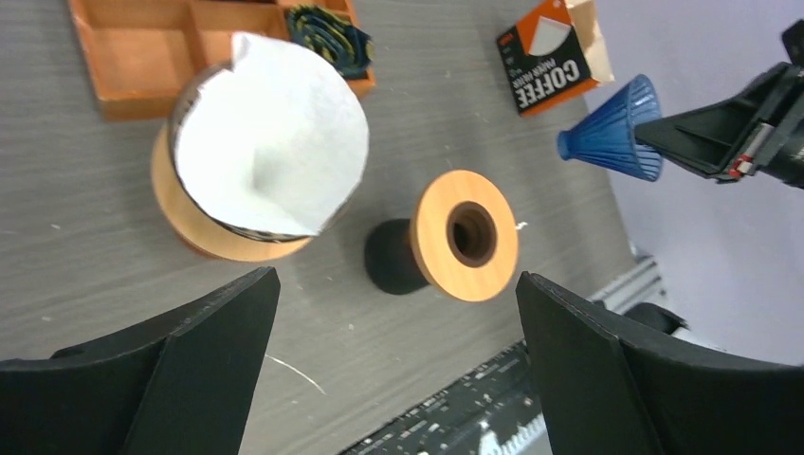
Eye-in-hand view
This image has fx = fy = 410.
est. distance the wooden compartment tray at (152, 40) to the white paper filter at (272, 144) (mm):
276
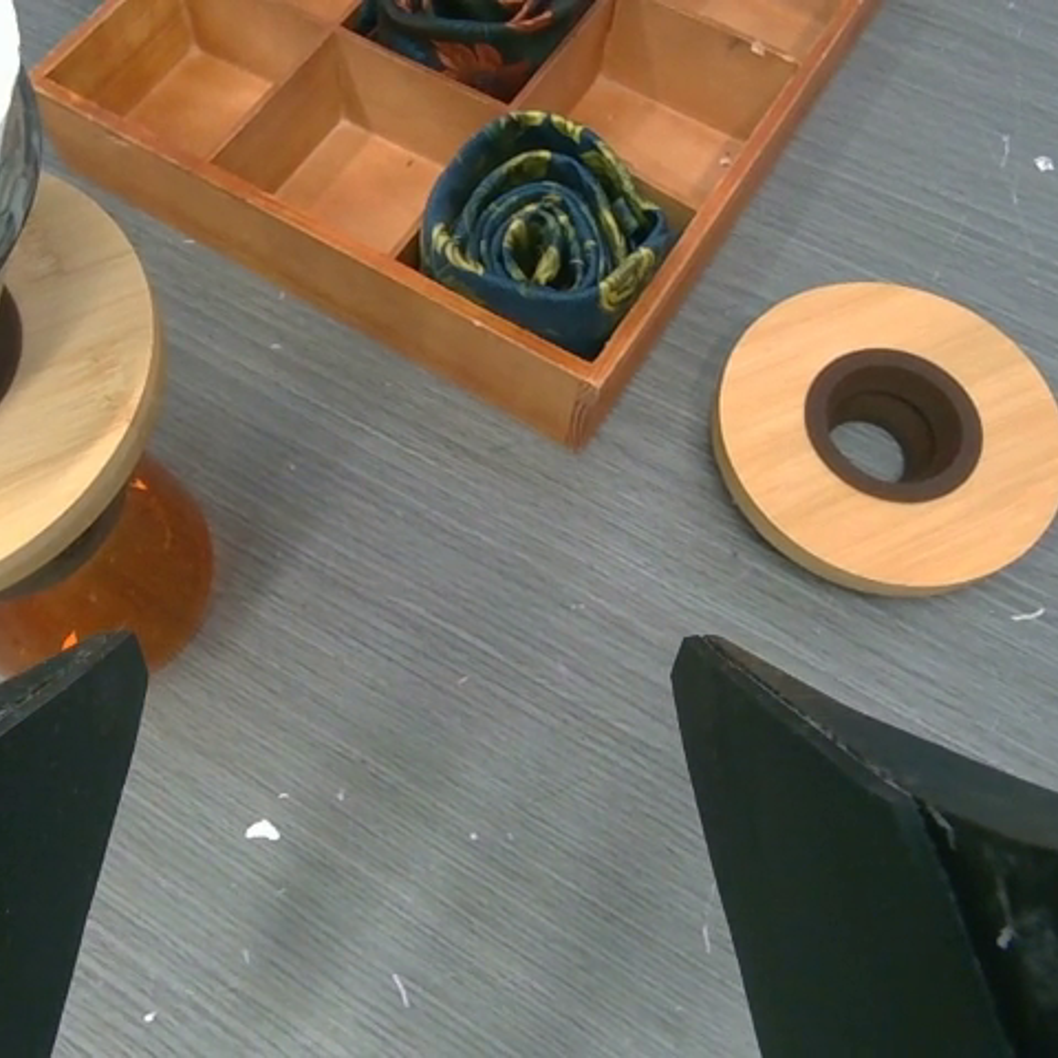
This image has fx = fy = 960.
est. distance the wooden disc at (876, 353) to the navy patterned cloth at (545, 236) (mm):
127
